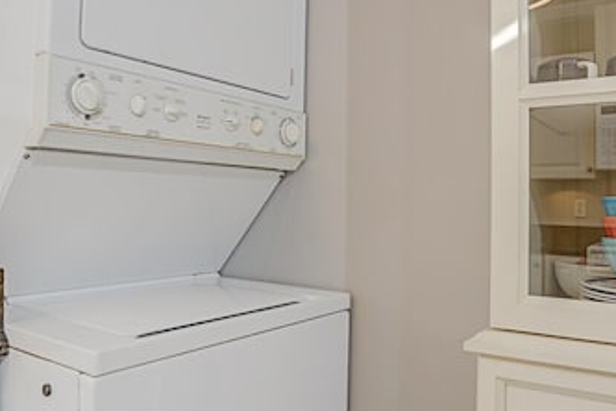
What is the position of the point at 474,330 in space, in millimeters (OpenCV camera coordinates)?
(403, 303, 1493)

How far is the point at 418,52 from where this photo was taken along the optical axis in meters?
1.61

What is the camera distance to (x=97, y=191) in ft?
4.58

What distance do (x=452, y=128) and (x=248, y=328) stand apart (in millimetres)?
700

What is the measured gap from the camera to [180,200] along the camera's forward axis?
1.61 metres

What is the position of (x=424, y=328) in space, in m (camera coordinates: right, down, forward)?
(0.30, 0.32, 1.58)

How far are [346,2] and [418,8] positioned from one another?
23cm

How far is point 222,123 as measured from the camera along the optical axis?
1503mm

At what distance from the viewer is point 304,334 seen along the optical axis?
1.52 meters

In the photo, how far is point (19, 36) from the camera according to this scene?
1.22m

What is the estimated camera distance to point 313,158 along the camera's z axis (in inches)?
70.9

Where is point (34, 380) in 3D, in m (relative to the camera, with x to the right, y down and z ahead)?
(-0.51, 0.33, 1.16)

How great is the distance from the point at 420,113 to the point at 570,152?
57 centimetres

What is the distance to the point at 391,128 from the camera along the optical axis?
1.65 m

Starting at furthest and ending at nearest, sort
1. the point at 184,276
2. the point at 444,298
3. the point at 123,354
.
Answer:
the point at 184,276, the point at 444,298, the point at 123,354

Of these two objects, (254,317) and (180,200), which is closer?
(254,317)

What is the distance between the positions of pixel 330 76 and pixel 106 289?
84 cm

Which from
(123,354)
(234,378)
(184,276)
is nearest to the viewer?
(123,354)

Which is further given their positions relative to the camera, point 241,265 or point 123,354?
point 241,265

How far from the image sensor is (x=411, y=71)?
162 cm

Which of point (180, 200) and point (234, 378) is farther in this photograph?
point (180, 200)

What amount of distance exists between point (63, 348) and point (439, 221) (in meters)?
0.92

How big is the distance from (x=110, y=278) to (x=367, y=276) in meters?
0.68
